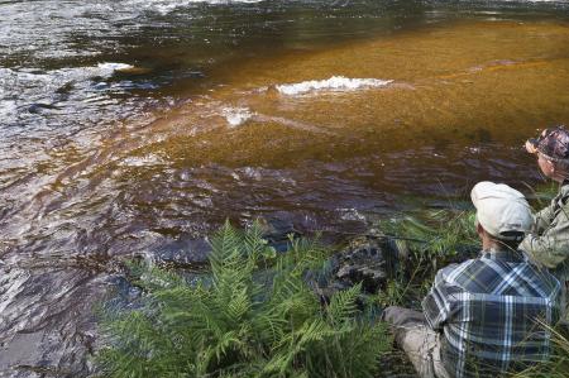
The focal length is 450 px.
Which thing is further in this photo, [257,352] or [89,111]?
[89,111]

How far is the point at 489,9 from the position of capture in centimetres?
1503

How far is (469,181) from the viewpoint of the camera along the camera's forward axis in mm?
5166

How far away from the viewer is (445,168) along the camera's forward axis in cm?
546

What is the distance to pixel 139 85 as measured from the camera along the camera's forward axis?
342 inches

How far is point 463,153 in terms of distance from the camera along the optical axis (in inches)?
226

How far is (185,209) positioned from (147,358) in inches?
120

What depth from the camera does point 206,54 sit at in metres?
10.7

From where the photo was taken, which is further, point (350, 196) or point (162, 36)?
point (162, 36)

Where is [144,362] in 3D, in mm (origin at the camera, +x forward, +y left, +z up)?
(1912, 531, -645)

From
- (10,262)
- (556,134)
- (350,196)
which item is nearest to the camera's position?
(556,134)

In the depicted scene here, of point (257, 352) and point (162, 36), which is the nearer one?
point (257, 352)

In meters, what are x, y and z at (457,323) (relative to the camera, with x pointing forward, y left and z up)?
(2.17, -0.82, -0.60)

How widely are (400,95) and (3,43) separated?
1042 centimetres

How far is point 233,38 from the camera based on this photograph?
12.3 metres

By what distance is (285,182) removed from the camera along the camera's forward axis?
17.6 ft

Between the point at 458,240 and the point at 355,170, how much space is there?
1907 millimetres

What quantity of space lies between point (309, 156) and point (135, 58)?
21.7 feet

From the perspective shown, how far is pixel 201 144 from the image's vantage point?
629 cm

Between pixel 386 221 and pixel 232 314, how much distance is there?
2.83 metres

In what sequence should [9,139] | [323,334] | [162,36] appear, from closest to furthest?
[323,334] < [9,139] < [162,36]

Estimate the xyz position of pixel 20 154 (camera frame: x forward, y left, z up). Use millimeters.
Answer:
(6026, 3386, 512)

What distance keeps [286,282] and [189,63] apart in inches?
347
